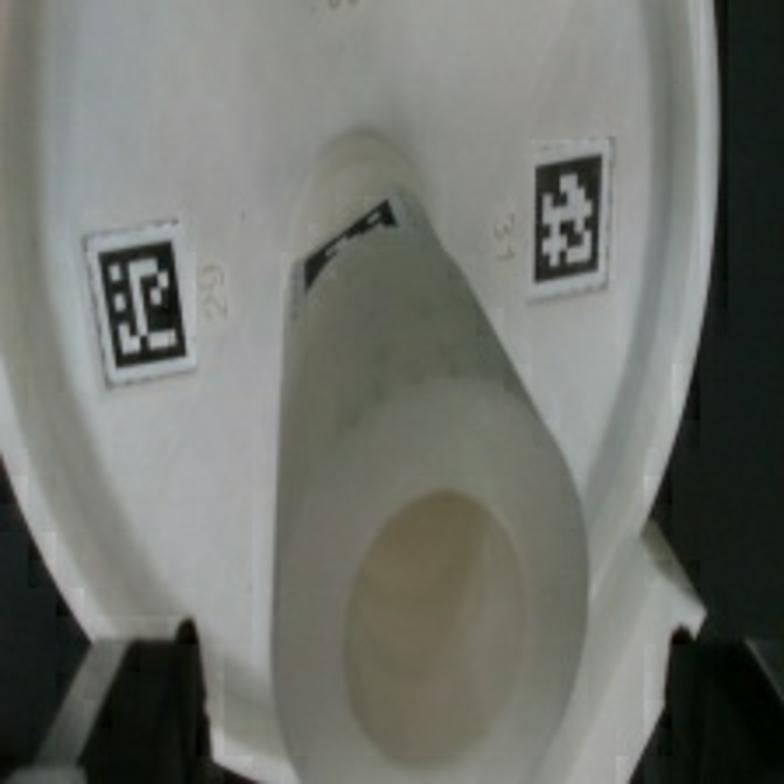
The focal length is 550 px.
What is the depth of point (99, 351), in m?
0.161
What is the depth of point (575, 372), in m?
0.182
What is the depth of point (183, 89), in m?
0.149
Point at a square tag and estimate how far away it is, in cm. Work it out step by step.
Pixel: (134, 274)
Edge pixels: (95, 311), (181, 298)
Size in the image = sqrt((181 - 95)**2 + (311 - 298)**2) = 87 px
True size ~ 2.4 cm
Distance from the camera = focal length * true size / size in the image = 550 * 2.4 / 87 = 15.2 cm
